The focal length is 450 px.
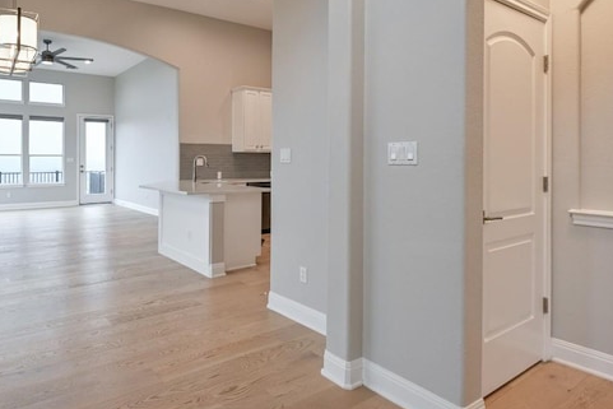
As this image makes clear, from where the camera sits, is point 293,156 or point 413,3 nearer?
point 413,3

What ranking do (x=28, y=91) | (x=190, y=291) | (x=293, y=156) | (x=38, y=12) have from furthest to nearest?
(x=28, y=91)
(x=38, y=12)
(x=190, y=291)
(x=293, y=156)

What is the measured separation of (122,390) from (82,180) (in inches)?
416

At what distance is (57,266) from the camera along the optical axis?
501 cm

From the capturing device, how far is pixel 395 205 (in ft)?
7.44

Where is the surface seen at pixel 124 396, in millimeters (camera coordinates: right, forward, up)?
(-935, 2238, -987)

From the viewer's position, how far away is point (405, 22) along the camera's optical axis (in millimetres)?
2205

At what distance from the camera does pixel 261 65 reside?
840cm

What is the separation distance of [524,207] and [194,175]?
5.43 meters

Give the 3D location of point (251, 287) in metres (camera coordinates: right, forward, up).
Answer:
(-0.54, 4.40, -0.81)

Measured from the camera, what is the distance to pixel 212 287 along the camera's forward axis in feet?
14.3

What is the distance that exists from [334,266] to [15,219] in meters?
8.67

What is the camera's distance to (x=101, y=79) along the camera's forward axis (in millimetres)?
11617

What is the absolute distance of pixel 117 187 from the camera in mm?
11768

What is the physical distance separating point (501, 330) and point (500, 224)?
56 centimetres

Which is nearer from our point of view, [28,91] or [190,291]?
[190,291]

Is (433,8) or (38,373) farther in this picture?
(38,373)

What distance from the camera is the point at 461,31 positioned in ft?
6.41

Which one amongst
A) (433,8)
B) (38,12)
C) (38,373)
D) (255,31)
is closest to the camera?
(433,8)

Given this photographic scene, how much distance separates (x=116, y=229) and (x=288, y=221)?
5306 mm

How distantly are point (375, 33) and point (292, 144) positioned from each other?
1.26m

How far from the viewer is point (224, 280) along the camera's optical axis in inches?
182

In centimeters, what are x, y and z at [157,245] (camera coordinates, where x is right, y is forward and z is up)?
(-216, 643, -59)
